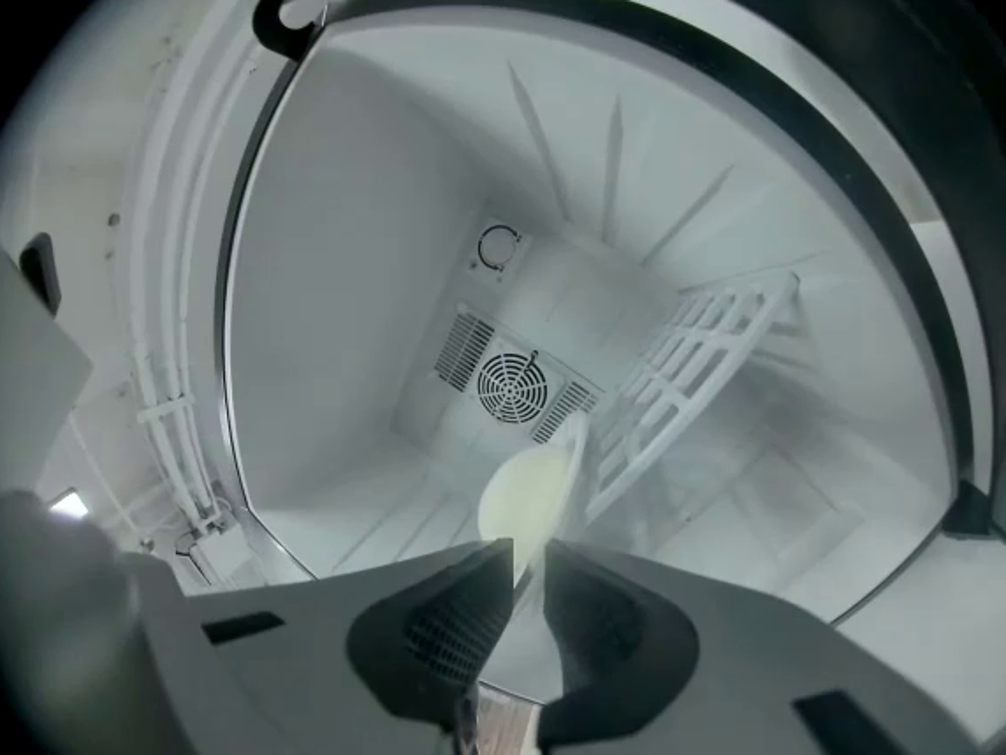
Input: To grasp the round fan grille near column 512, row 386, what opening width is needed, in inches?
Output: 3.1 inches, roughly.
